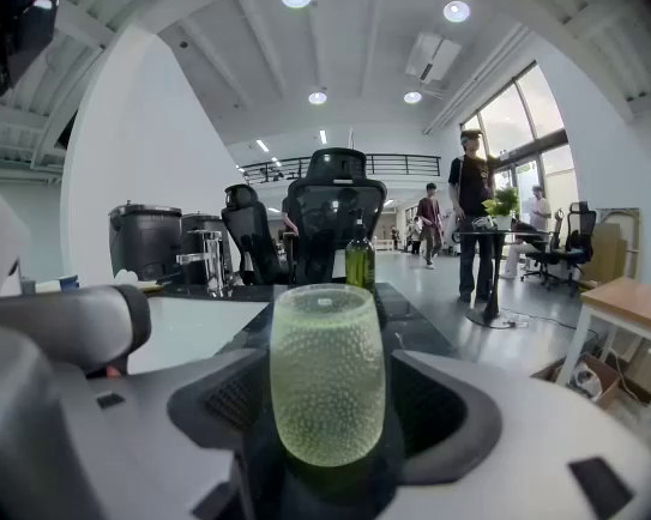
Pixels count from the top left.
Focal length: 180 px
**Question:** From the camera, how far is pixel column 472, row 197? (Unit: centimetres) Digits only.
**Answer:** 141.5

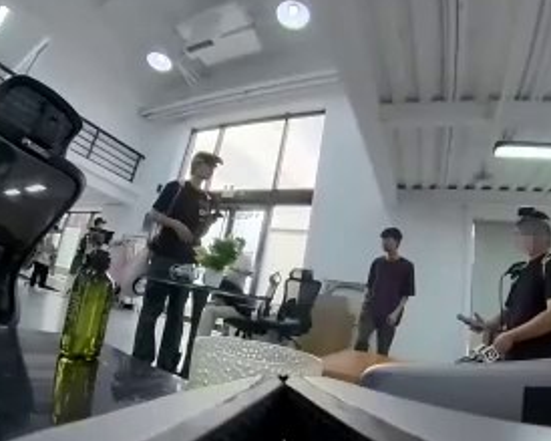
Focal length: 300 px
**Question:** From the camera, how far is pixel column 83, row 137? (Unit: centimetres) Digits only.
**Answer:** 496.6

